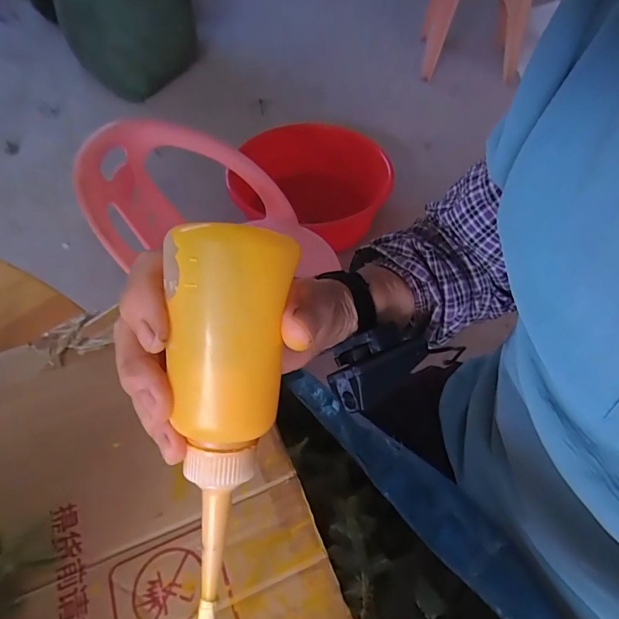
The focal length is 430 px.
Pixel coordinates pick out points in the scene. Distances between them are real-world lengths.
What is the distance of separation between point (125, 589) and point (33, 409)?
127 millimetres

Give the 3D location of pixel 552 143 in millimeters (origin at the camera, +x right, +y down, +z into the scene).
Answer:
(138, -94, 245)

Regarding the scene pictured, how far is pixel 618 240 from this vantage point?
0.694 feet

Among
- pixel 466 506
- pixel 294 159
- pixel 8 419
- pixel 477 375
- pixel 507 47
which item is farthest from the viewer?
pixel 507 47

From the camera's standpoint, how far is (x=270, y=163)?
1.46m

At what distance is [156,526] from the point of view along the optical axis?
23.2cm

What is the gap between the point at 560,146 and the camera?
0.24m

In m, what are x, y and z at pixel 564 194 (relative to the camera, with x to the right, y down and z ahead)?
(0.142, -0.064, 0.241)

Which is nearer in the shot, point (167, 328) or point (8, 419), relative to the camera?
point (167, 328)

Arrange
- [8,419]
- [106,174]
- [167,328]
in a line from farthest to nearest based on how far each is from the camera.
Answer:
[106,174] > [8,419] > [167,328]

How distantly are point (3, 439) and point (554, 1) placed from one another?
2281mm

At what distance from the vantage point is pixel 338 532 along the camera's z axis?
0.34 metres

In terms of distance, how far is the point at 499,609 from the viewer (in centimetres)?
28.4

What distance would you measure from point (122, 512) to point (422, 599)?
221mm

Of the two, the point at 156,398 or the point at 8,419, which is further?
the point at 8,419

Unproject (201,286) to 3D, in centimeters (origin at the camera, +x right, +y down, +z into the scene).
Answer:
(-3.9, -0.8, 15.5)

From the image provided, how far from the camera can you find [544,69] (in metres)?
0.25

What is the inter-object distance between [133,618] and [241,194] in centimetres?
117.7

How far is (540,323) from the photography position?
26.6 centimetres

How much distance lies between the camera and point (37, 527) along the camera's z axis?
0.23 m

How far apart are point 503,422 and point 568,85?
23.1 cm

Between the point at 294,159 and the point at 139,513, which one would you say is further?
the point at 294,159

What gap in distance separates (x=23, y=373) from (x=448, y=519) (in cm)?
32.3
